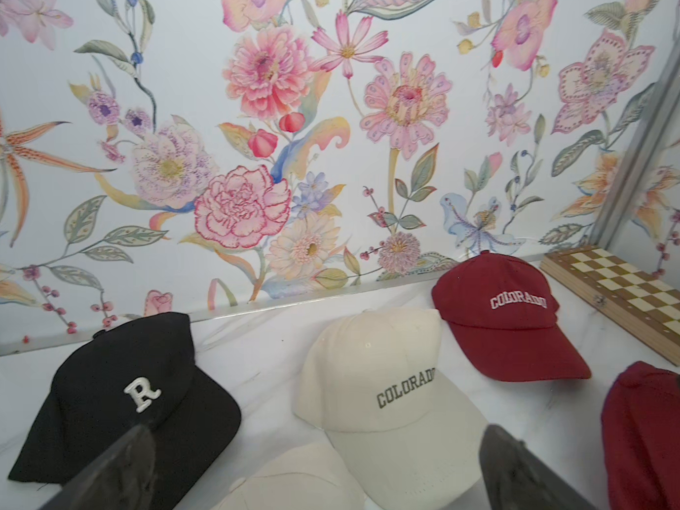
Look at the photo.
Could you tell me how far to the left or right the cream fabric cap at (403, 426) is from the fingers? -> Right: 9.5 cm.
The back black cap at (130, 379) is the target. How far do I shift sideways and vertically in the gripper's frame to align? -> Left: 20.9 cm / down: 19.2 cm.
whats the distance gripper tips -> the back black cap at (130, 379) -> About 35.4 cm.
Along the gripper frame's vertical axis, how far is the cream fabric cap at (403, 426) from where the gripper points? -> Down: 23.9 cm.
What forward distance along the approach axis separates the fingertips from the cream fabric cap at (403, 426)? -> About 19.0 cm.
